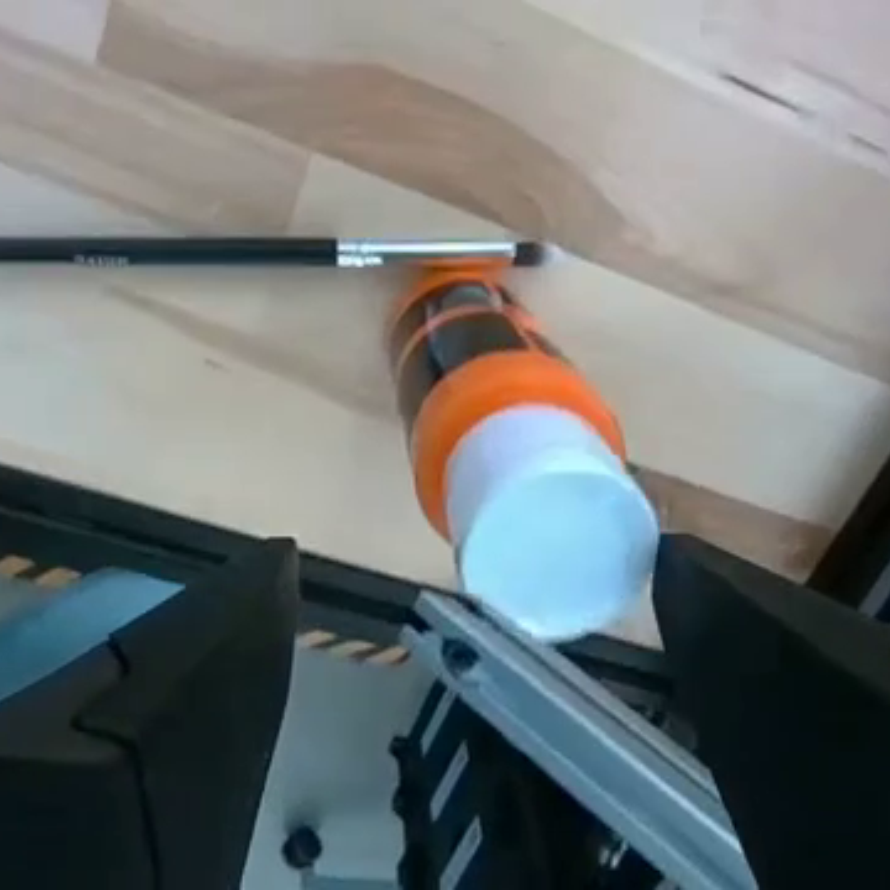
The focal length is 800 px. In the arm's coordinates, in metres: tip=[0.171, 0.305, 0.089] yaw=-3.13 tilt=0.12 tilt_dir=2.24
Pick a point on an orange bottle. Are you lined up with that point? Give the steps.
Orange bottle: at (512, 458)
Where the gripper would land: (496, 576)
Error right in the image ≈ 0.003 m
Error up in the image ≈ 0.015 m
Image right, in the arm's axes = (cos(yaw), sin(yaw)) = (cos(-3.13), sin(-3.13)) = (-1.000, -0.012)
Image up, in the arm's axes = (-sin(yaw), cos(yaw)) = (0.012, -1.000)
Move = error right × image right + error up × image up = 0.003 × (-1.000, -0.012) + 0.015 × (0.012, -1.000) = (-0.003, -0.015) m
Target = tip + move = (0.171, 0.305) + (-0.003, -0.015) = (0.168, 0.290) m
Distance to move = √((-0.003)² + (-0.015)²) = 0.015 m
Lined up (within 0.02 m)? 0.015 < 0.02, so yes
